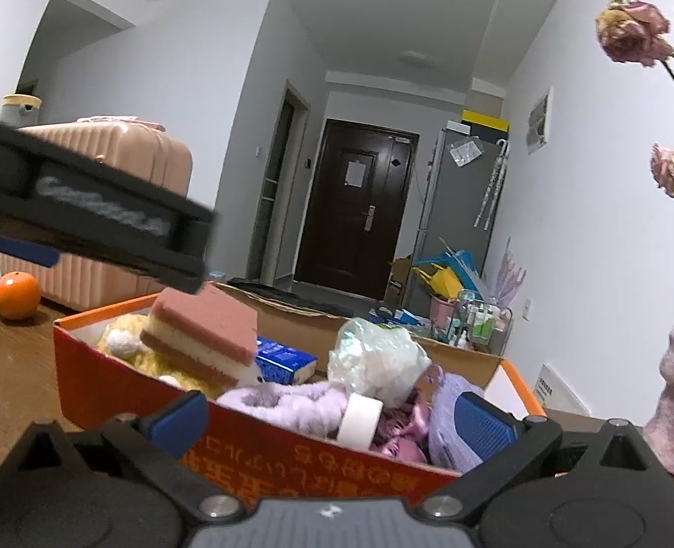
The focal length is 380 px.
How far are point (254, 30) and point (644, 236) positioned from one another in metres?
2.814

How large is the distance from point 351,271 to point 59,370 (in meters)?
4.629

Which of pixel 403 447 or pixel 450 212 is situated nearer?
pixel 403 447

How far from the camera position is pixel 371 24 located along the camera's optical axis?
2.923 meters

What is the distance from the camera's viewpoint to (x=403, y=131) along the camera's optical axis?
445.5 centimetres

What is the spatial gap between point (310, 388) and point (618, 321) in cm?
96.2

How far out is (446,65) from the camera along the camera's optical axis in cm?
340.6

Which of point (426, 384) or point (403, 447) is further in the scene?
point (426, 384)

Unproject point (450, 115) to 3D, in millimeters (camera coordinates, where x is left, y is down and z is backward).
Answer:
(-1403, -1980, -4291)

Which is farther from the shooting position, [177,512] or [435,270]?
[435,270]

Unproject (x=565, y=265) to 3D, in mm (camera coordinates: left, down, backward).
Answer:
(-876, -48, -1275)

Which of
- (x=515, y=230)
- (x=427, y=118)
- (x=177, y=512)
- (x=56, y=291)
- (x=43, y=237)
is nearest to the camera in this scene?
(x=177, y=512)

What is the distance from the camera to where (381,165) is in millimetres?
4592

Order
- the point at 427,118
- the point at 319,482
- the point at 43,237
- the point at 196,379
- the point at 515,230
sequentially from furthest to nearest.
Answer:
the point at 427,118 → the point at 515,230 → the point at 196,379 → the point at 319,482 → the point at 43,237

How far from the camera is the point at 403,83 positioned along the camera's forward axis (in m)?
4.153

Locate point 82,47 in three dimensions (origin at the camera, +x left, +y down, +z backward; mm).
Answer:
(2557, -2380, -2706)

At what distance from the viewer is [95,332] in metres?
0.234

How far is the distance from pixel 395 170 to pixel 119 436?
4751 millimetres

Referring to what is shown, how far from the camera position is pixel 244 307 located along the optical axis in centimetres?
30.3

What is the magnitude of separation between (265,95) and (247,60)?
460 mm

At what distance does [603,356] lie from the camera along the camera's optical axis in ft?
2.788

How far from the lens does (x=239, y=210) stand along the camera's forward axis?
10.149 feet

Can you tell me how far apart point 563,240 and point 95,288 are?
1.545 meters
